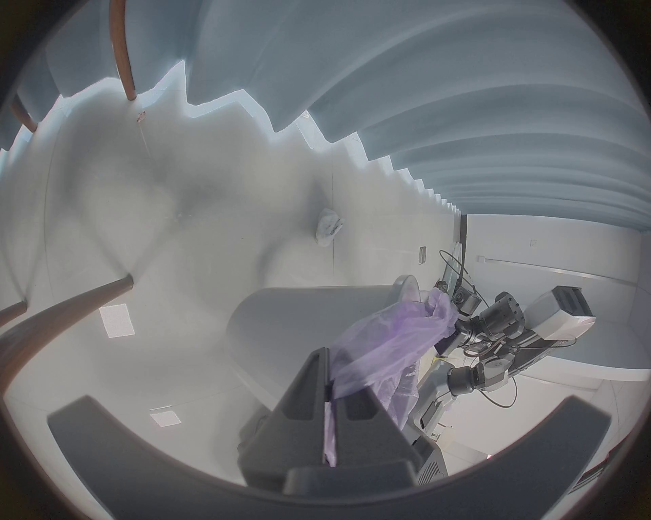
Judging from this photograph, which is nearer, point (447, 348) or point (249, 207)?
point (447, 348)

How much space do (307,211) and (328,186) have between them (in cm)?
12.0

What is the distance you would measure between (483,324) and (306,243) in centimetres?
46.1

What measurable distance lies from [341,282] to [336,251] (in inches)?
4.67

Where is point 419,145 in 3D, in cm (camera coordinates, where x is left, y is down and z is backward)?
(-28.7, -35.1, -44.0)

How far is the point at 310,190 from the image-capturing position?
509 millimetres

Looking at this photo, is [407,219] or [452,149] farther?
[407,219]

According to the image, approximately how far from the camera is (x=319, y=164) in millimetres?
516

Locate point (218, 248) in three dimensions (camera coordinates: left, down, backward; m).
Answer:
(0.247, -0.027, -0.368)

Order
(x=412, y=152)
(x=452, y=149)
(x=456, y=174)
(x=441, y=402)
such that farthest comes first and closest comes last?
(x=456, y=174)
(x=412, y=152)
(x=452, y=149)
(x=441, y=402)

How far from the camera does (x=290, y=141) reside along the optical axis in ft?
1.461

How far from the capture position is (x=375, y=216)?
705 millimetres

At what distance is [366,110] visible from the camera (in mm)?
331

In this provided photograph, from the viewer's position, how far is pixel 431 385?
1.242ft

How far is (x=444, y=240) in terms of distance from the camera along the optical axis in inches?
56.67

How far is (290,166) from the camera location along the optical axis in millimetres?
458

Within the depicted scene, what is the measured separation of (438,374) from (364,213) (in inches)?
23.74

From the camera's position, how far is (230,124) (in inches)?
13.30

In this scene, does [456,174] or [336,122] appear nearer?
[336,122]

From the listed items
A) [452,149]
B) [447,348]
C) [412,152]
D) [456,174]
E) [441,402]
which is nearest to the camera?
[447,348]

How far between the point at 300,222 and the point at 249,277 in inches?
8.24

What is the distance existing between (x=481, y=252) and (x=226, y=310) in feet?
8.489

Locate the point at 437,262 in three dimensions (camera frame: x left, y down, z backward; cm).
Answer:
(-96.2, 2.0, -136.8)
